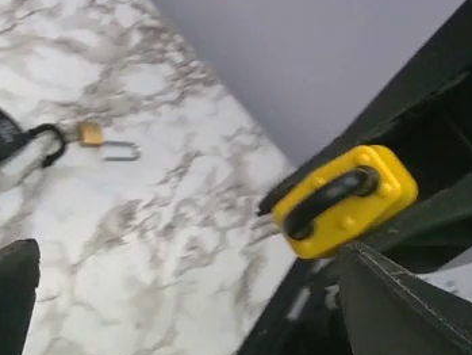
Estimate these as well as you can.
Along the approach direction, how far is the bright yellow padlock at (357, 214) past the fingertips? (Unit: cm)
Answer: 2.9 cm.
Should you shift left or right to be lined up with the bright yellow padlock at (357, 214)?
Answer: Right.
